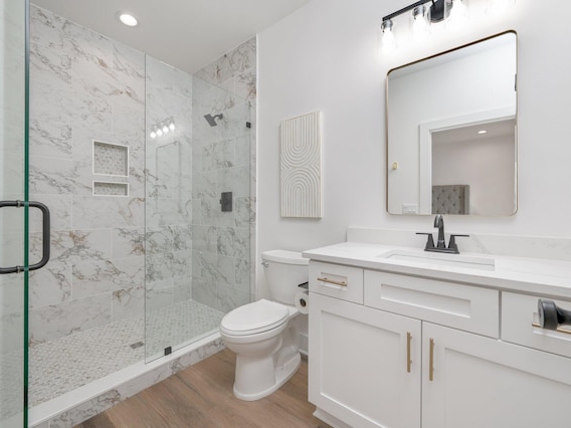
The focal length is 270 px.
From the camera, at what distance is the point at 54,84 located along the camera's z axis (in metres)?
2.05

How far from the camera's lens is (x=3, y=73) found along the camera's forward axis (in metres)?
0.61

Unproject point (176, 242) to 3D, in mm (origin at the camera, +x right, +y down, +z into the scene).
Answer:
(-983, 257, 2345)

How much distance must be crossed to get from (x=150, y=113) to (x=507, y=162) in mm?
2476

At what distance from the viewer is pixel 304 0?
1.99m

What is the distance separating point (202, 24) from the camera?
2208mm

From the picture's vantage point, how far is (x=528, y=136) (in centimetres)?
129

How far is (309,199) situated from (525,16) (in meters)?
1.44

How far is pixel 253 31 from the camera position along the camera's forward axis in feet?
7.65

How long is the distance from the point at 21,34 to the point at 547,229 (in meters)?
2.00

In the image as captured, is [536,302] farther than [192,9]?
No

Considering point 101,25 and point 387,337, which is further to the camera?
point 101,25

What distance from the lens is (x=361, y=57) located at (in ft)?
5.83

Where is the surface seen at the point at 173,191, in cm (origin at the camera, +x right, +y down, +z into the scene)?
(-97, -20, 226)

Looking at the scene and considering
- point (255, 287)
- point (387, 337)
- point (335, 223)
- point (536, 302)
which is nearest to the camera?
point (536, 302)

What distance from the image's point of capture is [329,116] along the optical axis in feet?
6.32

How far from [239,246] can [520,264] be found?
192 cm

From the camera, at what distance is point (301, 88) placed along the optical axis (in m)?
2.09

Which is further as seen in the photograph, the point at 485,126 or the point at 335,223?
the point at 335,223

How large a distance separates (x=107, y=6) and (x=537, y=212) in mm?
3053

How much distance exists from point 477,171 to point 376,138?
0.57 metres

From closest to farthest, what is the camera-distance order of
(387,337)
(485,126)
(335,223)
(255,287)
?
(387,337) < (485,126) < (335,223) < (255,287)

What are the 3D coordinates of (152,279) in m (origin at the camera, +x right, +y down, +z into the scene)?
(-1.08, 0.53, 2.10)
